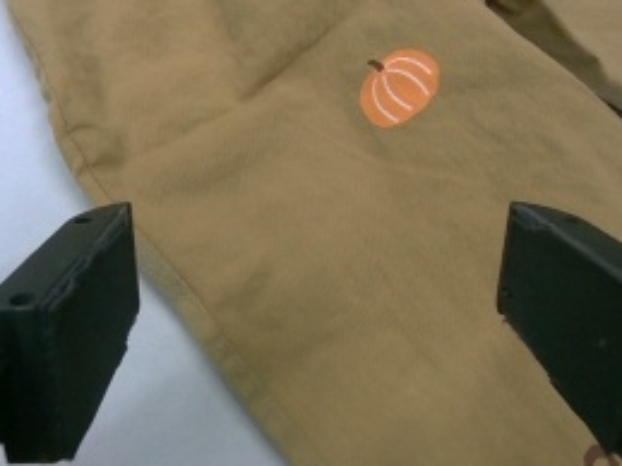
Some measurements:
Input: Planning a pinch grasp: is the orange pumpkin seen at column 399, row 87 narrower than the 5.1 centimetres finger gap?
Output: yes
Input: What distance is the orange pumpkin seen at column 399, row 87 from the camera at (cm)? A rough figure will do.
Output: 19
